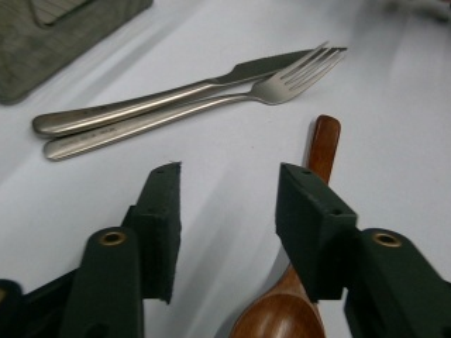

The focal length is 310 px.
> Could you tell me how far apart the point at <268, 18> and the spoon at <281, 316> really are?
The distance is about 9 inches.
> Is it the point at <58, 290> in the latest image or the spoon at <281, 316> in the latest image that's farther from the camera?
The spoon at <281, 316> in the latest image.
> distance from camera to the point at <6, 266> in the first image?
Close to 5 inches.
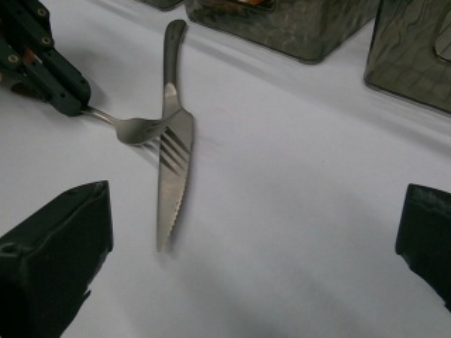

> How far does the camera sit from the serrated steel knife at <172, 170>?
Roughly 7 inches from the viewpoint.
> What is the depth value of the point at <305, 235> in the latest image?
6 inches from the camera.
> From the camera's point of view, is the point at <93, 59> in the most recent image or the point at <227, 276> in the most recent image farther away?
The point at <93, 59> in the most recent image is further away.
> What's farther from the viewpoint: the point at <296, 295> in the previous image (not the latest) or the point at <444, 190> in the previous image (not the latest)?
The point at <444, 190> in the previous image (not the latest) lies farther out.
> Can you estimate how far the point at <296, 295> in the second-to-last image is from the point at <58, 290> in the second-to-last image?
approx 4 inches
